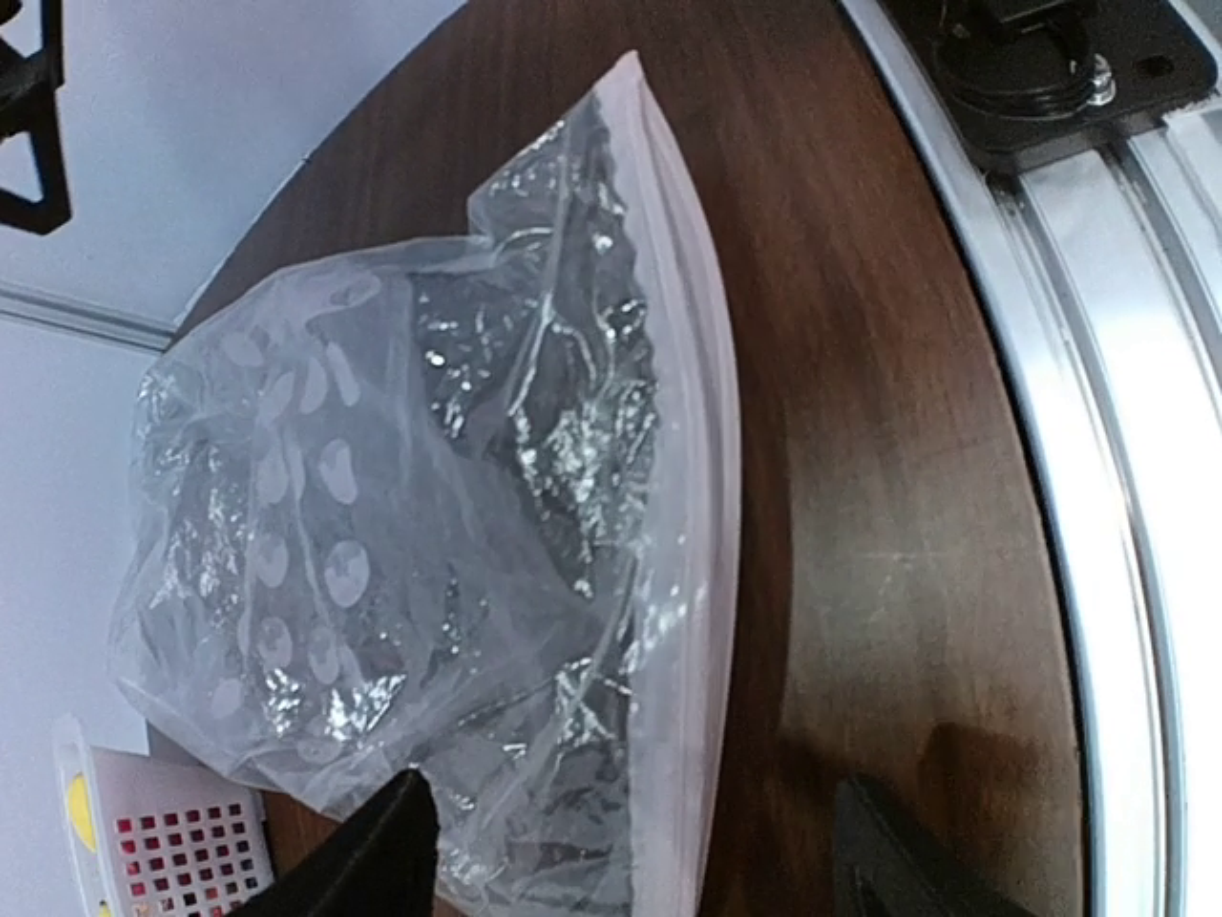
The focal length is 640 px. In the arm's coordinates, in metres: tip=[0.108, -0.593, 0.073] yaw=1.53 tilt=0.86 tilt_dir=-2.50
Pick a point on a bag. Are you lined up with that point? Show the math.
Bag: pixel (440, 467)
Going straight down, the gripper lands at: (774, 749)
Offset right in the picture: about -0.103 m
Offset up in the picture: about 0.076 m
Picture right, in the arm's axes = (cos(yaw), sin(yaw)) = (cos(1.53), sin(1.53)) = (0.041, 0.999)
Picture up, in the arm's axes = (-sin(yaw), cos(yaw)) = (-0.999, 0.041)
Move = offset right * picture right + offset up * picture up = -0.103 * (0.041, 0.999) + 0.076 * (-0.999, 0.041) = (-0.080, -0.100) m
Target = tip + move = (0.108, -0.593) + (-0.080, -0.100) = (0.028, -0.693) m
Distance to move = sqrt((-0.080)^2 + (-0.100)^2) = 0.128 m
Lined up (within 0.02 m)? 0.128 >= 0.02, so no
